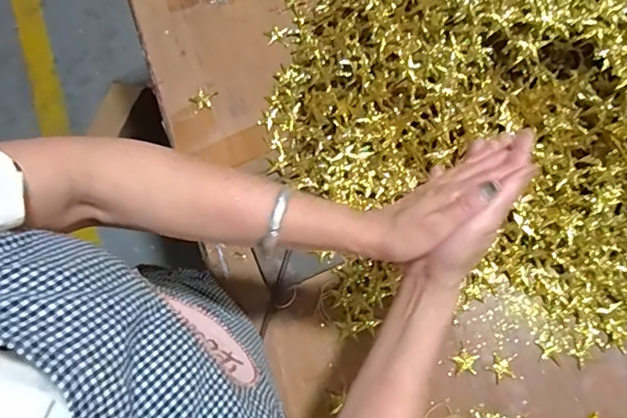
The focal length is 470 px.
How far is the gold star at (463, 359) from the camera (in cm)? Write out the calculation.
Opposite edges: (450, 356), (479, 356)
True span ≈ 3.4 cm
Span in pixels = 479 - 450 = 29 px
Depth = focal length × true span / span in pixels = 470 × 3.4 / 29 = 55.1 cm
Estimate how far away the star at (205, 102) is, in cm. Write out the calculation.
Opposite edges: (189, 97), (215, 97)
True span ≈ 3.6 cm
Span in pixels = 215 - 189 = 26 px
Depth = focal length × true span / span in pixels = 470 × 3.6 / 26 = 65.1 cm
